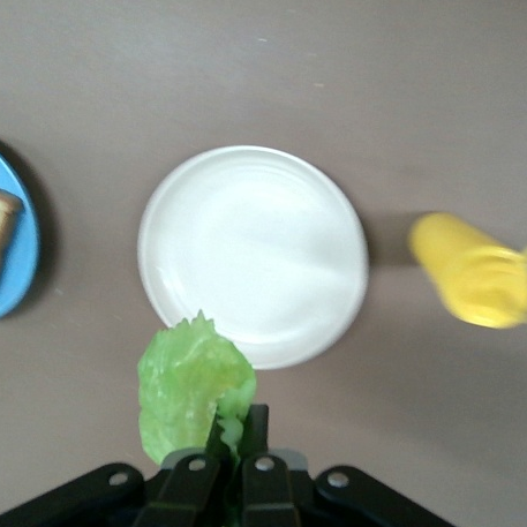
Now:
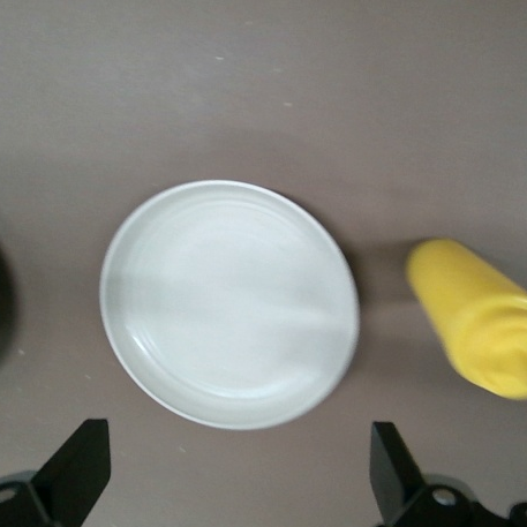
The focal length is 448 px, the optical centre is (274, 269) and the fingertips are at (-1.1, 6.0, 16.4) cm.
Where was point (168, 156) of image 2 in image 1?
[210, 122]
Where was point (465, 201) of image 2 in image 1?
[463, 180]
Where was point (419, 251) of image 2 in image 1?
[421, 220]
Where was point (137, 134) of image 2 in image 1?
[184, 101]
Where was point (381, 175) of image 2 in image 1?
[394, 153]
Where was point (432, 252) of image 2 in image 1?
[433, 219]
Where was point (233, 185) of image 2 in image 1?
[266, 151]
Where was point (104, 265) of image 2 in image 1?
[144, 216]
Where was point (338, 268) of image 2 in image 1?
[352, 229]
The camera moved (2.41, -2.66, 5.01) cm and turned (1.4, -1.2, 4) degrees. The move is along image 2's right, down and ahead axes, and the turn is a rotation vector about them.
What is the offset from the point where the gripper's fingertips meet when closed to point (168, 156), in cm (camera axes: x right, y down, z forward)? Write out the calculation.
Match in image 1: (210, 122)
Lens distortion: small
Corrected for the turn = (210, 122) rotated by (-1.4, 1.2, -4) degrees = (210, 139)
Disparity in x = 210 - 168 = 42 px
Pixels from centre = 210 - 274 = -64 px
Depth = (focal length × move right - pixels from centre × move ahead) / disparity = (448 × 2.41 - (-64) × 5.01) / 42 = (1079.68 - (-320.64)) / 42 = 1400.32 / 42 = 33.3 cm
Right of the camera = (x - centre x) × depth / focal length = (168 - 274) × 33.3 / 448 = -7.9 cm
Down from the camera = (y - centre y) × depth / focal length = (156 - 269) × 33.3 / 448 = -8.4 cm
Offset = (right, down, depth) - fingertips = (-7.9, -8.4, 33.3) - (-1.1, 6.0, 16.4) = (-6.8, -14.4, 16.9) cm
Is that point where the fingertips would close? no
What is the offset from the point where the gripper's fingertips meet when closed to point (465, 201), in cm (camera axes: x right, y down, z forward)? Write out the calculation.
Match in image 1: (463, 180)
Lens distortion: small
Corrected for the turn = (463, 180) rotated by (-1.4, 1.2, -4) degrees = (467, 177)
Disparity in y = 177 - 201 = -24 px
Pixels from centre = 177 - 269 = -92 px
Depth = (focal length × move down - pixels from centre × move ahead) / disparity = (448 × (-2.66) - (-92) × 5.01) / (-24) = (-1191.68 - (-460.92)) / (-24) = -730.76 / (-24) = 30.4 cm
Right of the camera ≈ 13.1 cm
Down from the camera ≈ -4.7 cm
Offset = (right, down, depth) - fingertips = (13.1, -4.7, 30.4) - (-1.1, 6.0, 16.4) = (14.2, -10.7, 14.0) cm
Is that point where the fingertips would close? no
